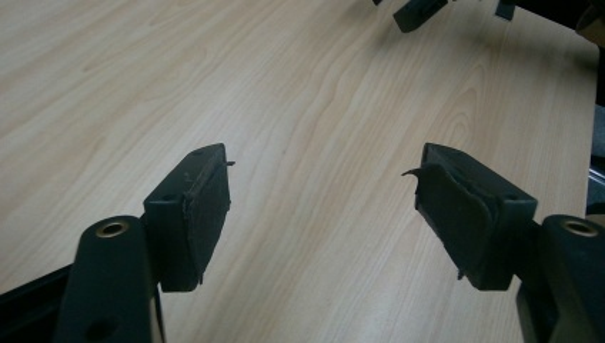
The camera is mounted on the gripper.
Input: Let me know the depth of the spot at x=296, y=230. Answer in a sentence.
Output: That's 21.6 cm.
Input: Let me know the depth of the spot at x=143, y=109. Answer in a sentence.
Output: That's 24.9 cm.
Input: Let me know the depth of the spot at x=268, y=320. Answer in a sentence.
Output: That's 18.7 cm.
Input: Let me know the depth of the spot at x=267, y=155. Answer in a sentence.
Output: That's 24.3 cm.
